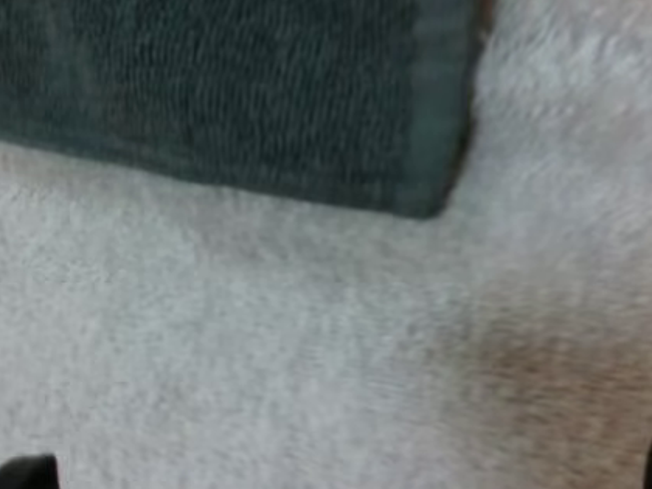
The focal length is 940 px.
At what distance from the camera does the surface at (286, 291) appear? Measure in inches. ~9.2in.
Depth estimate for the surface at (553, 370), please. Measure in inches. ~8.1in.
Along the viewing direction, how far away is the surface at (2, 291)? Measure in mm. ~275mm.
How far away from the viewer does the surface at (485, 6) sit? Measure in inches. ~8.4in.
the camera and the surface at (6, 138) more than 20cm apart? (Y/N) Y.
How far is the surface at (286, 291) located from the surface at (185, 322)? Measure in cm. ~3.1cm.
